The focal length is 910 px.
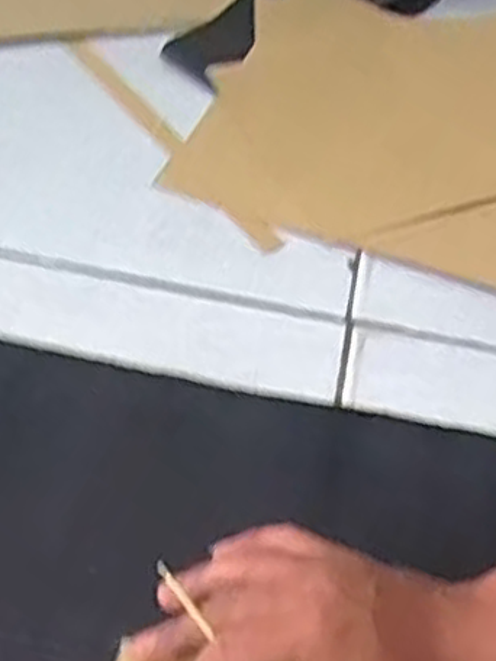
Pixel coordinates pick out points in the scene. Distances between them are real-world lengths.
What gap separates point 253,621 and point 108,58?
1.656 ft

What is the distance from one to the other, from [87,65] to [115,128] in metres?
0.08

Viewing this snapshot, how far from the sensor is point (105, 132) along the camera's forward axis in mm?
691

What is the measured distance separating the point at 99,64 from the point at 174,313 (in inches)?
10.75

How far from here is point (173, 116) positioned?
2.359 feet

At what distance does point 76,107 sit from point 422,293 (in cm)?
30.7

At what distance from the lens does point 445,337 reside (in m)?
0.59

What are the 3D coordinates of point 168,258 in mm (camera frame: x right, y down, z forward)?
(-53, -48, 611)

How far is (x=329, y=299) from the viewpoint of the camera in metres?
0.60

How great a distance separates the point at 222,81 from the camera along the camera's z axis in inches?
29.98

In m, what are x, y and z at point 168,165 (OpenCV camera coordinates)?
(-0.058, -0.121, 0.671)

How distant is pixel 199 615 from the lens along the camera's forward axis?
418mm

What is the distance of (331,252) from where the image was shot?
62.6cm

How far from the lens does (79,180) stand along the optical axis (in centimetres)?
65.3

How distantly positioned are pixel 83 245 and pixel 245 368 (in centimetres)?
14.8

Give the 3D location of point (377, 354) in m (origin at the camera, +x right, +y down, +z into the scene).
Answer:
(0.082, 0.015, 0.573)

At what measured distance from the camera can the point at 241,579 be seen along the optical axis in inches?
16.85

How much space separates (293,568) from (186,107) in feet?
1.40
